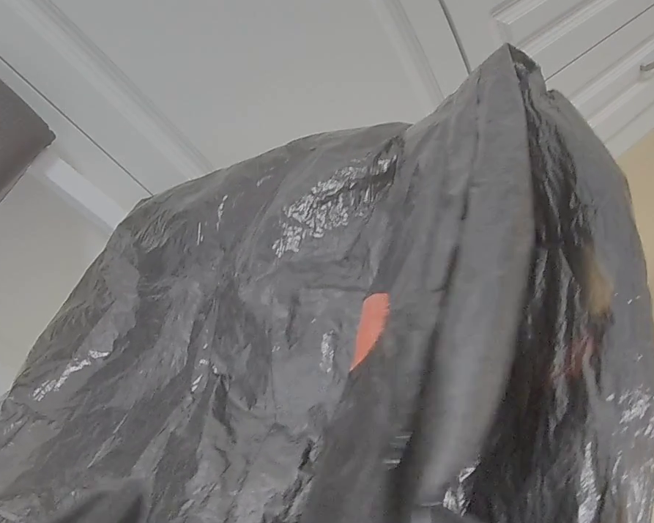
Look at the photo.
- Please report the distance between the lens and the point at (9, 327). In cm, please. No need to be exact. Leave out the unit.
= 43
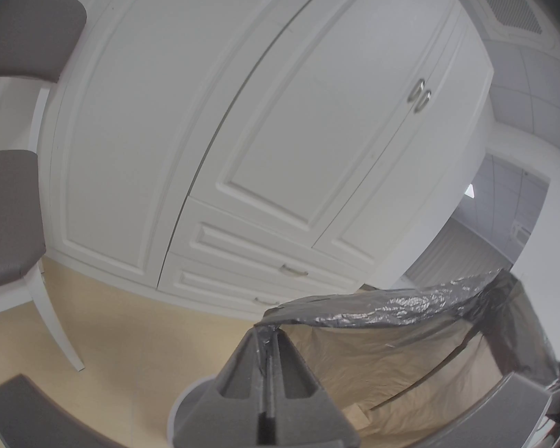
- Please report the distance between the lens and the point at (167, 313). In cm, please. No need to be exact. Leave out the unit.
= 52
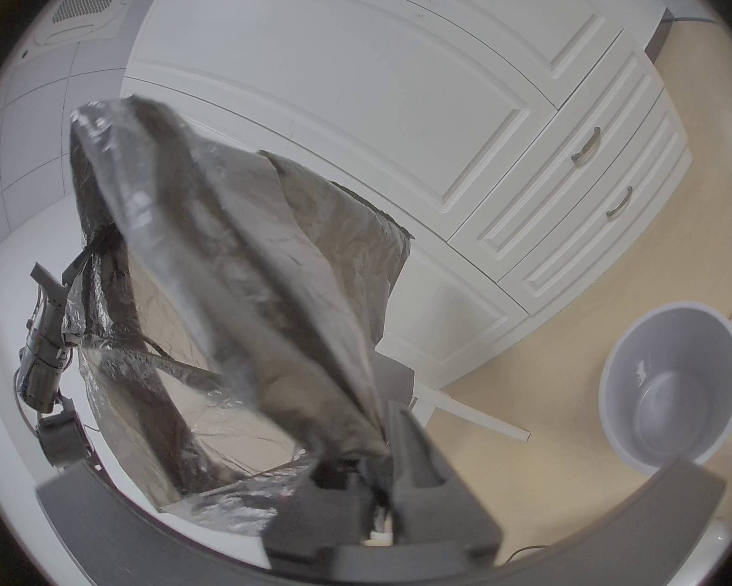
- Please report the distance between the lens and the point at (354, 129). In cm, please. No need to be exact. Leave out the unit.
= 39
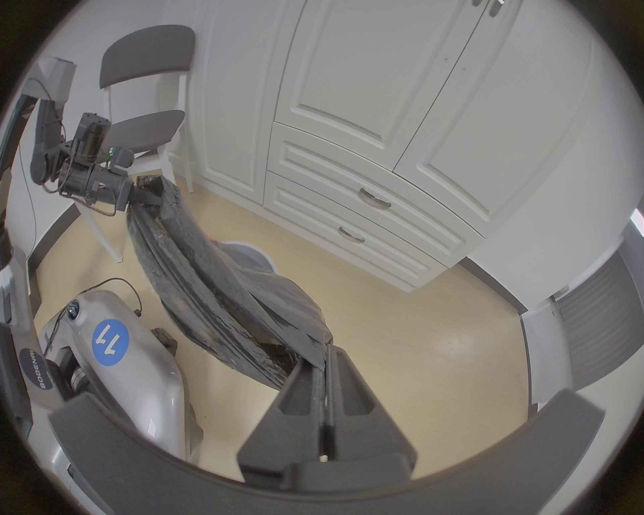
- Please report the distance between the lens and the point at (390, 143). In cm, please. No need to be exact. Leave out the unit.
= 40
